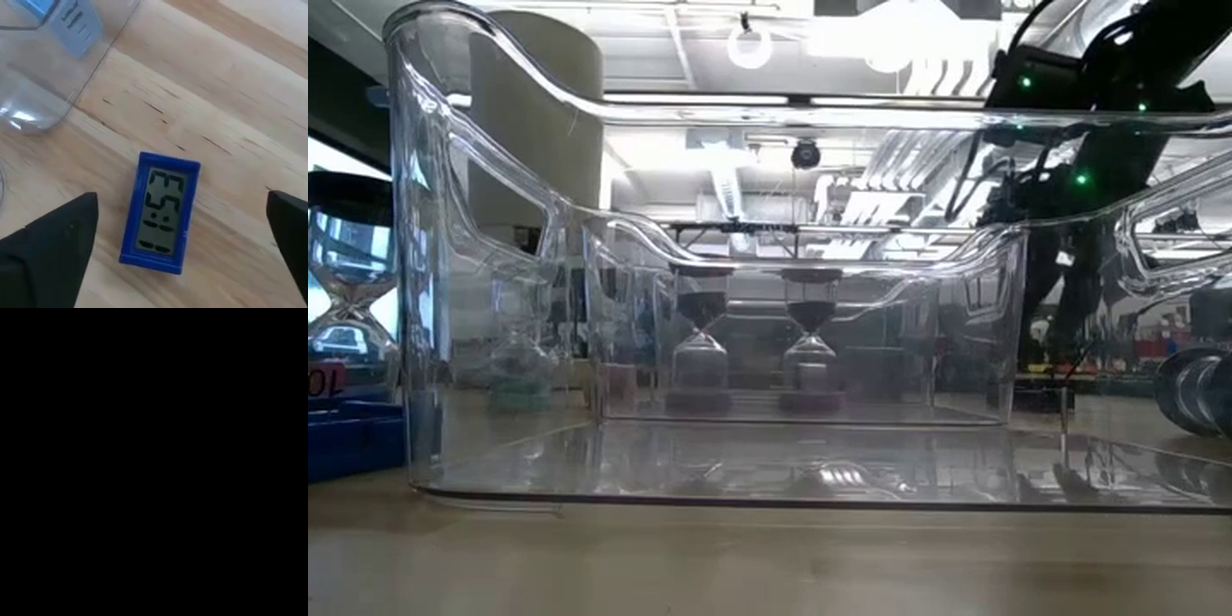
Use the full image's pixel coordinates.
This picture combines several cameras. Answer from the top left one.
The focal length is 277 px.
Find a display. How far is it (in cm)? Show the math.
Position in the image: (161, 212)
Edge pixels: (149, 268), (171, 157)
Span in the image = sqrt((171 - 149)**2 + (268 - 157)**2) = 113 px
Actual span ~ 6.1 cm
Distance = focal length * actual span / span in the image = 277 * 6.1 / 113 = 15.0 cm
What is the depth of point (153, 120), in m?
0.173
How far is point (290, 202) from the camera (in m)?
0.092
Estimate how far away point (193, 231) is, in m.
0.163
